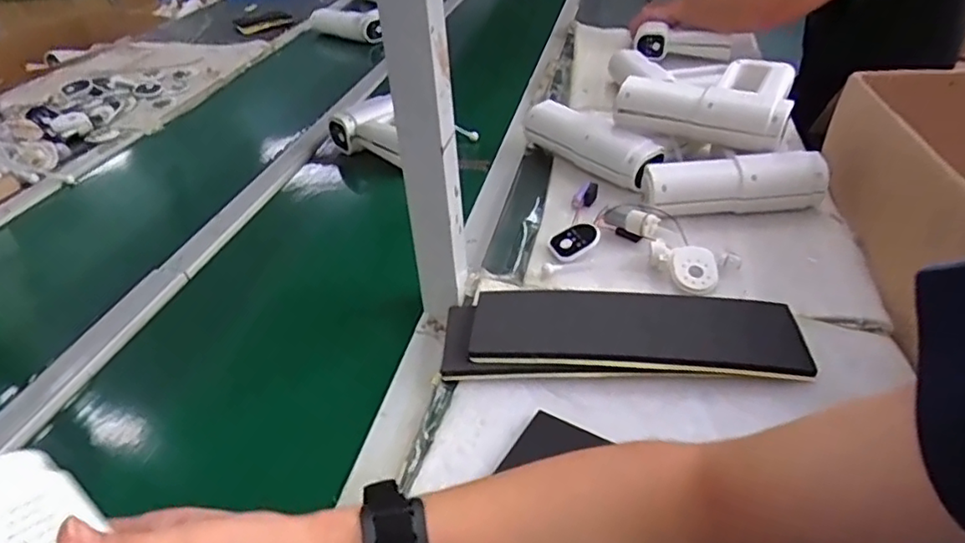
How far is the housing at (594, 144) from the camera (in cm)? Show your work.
Endpoints: (528, 110), (644, 167)
Physical span ≈ 18.4 cm
Span in the image = √((644 − 528)² + (167 − 110)²) = 129 px
Focal length ≈ 610 px
Distance from the camera = focal length × physical span / span in the image = 610 × 18.4 / 129 = 87.0 cm
